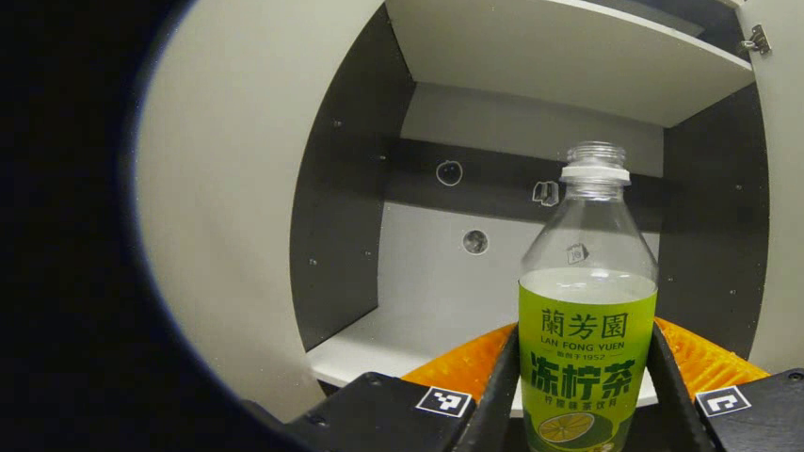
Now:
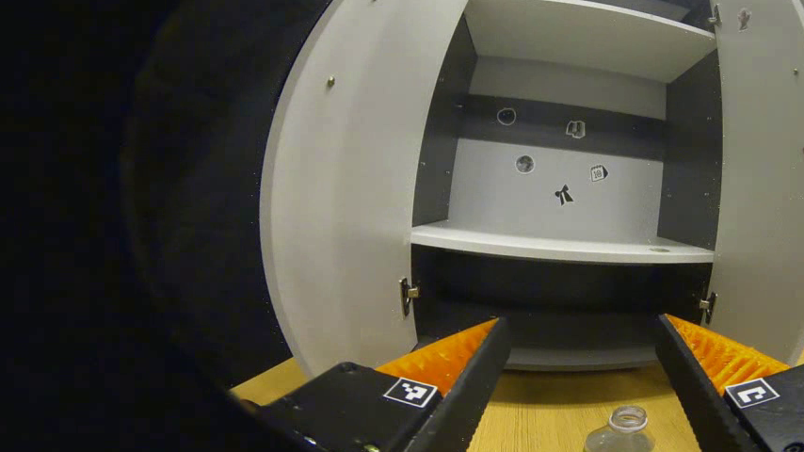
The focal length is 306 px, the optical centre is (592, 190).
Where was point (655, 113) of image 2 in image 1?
[651, 169]
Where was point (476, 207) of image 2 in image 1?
[412, 303]
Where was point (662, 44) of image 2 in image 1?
[675, 71]
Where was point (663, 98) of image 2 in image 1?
[660, 149]
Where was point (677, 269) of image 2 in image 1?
hidden
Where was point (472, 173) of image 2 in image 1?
[404, 254]
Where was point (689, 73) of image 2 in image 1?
[704, 115]
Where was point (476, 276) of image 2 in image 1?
hidden
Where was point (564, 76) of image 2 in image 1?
[531, 115]
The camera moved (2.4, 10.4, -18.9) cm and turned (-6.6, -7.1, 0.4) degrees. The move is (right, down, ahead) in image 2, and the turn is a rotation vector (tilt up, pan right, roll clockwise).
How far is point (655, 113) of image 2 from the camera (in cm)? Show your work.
Match in image 1: (651, 169)
Lens distortion: too large to triangulate
Depth ≈ 71.0 cm
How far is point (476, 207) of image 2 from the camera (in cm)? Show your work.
Match in image 1: (412, 303)
Lens distortion: too large to triangulate
Depth ≈ 62.4 cm
